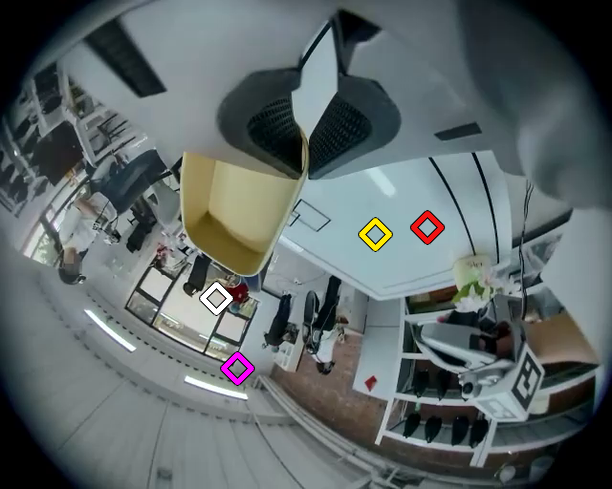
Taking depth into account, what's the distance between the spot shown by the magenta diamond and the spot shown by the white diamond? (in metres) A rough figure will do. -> 2.2
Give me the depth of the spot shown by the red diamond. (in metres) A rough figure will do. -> 0.3
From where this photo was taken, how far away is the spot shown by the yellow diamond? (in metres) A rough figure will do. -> 0.4
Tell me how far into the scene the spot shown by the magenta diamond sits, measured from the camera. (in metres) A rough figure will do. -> 3.3
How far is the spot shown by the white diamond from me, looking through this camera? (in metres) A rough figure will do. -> 3.9
